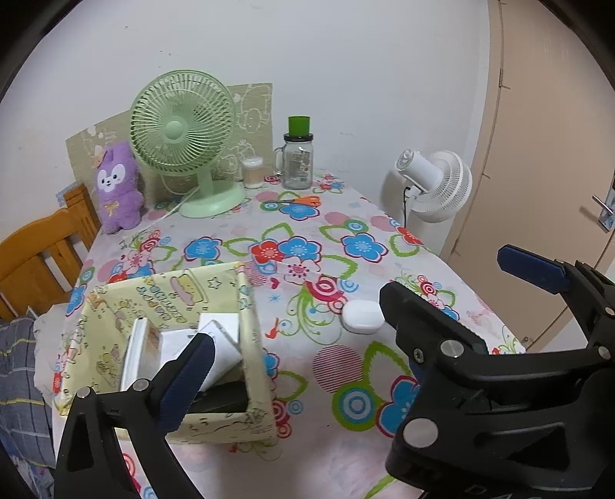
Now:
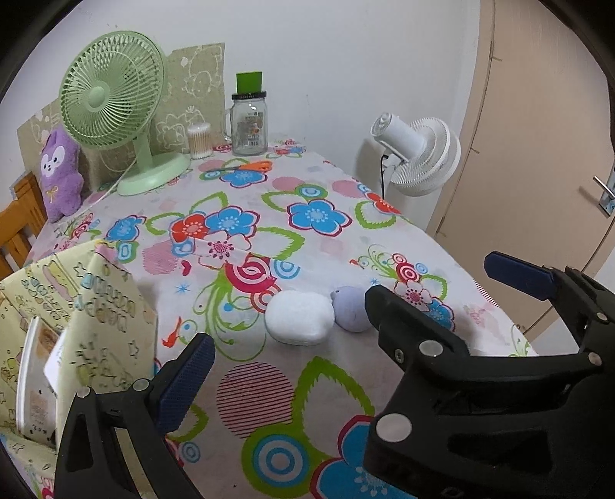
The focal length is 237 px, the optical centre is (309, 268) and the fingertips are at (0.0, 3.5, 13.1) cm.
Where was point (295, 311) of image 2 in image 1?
[360, 312]
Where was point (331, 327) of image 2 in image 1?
[383, 322]
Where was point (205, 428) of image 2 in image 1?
[306, 389]
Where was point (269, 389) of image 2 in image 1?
[347, 361]
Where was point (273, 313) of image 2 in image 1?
[346, 314]
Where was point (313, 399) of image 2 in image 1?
[374, 365]
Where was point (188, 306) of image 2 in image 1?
[282, 310]
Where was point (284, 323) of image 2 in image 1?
[354, 320]
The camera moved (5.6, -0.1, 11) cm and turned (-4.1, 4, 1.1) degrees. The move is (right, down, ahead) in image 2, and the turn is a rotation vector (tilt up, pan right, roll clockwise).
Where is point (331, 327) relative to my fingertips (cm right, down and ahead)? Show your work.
Match in image 1: (383, 322)
Lens distortion: too large to triangulate
Depth by eye ~ 18.0 cm
Right of the camera = (x - centre x) * depth / focal length = (331 - 309) * 18.0 / 237 = 1.7 cm
Down from the camera = (y - centre y) * depth / focal length = (327 - 268) * 18.0 / 237 = 4.5 cm
Offset = (right, down, depth) - fingertips = (1.7, 4.5, 18.0) - (0.0, 3.5, 13.1) = (1.7, 1.0, 4.9) cm
Would the fingertips close on that exact spot? no
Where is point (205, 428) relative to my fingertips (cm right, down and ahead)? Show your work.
Match in image 1: (306, 389)
Lens distortion: too large to triangulate
Depth by eye ~ 12.7 cm
Right of the camera ~ -7.4 cm
Down from the camera ~ 11.4 cm
Offset = (right, down, depth) - fingertips = (-7.4, 11.4, 12.7) - (0.0, 3.5, 13.1) = (-7.4, 7.9, -0.4) cm
Would the fingertips close on that exact spot? no
